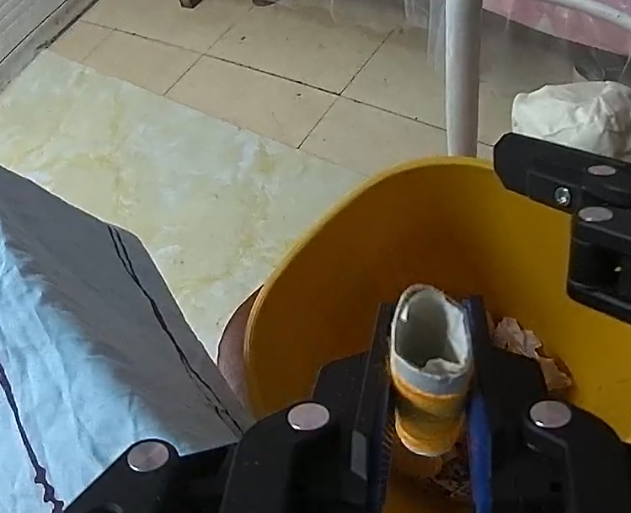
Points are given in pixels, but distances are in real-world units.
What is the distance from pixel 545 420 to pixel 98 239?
328 mm

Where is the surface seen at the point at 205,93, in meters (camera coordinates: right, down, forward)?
(-0.316, -0.434, 1.357)

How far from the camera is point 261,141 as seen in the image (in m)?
1.23

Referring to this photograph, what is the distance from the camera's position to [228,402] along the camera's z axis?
0.29 metres

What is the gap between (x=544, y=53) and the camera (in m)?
1.04

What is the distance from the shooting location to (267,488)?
0.222ft

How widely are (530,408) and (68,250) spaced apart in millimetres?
286

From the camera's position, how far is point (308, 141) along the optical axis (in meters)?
1.19

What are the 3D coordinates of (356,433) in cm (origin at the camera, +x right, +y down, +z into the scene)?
(0.6, 2.9, 8.2)

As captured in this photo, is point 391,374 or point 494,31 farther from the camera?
point 494,31

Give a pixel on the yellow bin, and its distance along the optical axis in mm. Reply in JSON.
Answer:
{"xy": [298, 290], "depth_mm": 313}

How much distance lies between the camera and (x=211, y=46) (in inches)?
57.41

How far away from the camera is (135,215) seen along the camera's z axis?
120.3 centimetres

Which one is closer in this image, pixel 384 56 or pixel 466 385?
pixel 466 385

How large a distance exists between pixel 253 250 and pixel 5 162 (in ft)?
3.23

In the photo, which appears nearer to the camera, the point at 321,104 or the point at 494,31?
the point at 494,31

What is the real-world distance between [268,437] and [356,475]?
0.048 feet

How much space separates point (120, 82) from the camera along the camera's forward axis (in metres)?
1.48

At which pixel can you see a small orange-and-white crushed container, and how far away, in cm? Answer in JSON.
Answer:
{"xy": [430, 378], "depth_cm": 8.8}
